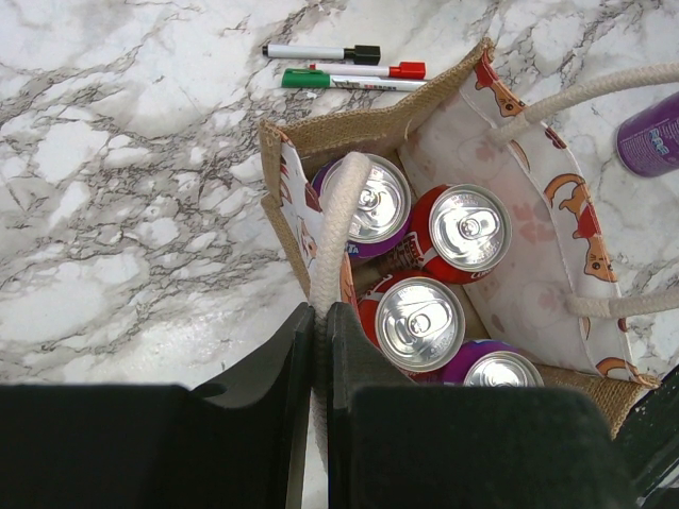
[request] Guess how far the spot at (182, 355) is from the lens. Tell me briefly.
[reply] Approximately 0.321 meters.
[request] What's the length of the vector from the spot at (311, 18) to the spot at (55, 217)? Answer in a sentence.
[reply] That's roughly 0.274 meters.
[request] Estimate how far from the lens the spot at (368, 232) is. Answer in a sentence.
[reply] The camera is 0.240 meters from the spot at (368, 232).
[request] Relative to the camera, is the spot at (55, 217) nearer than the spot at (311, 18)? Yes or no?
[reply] yes
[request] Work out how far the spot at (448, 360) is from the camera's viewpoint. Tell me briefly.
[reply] 0.234 meters or so.
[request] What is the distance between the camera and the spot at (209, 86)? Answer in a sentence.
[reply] The depth is 0.355 meters.
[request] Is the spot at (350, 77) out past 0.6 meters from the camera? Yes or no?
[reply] no
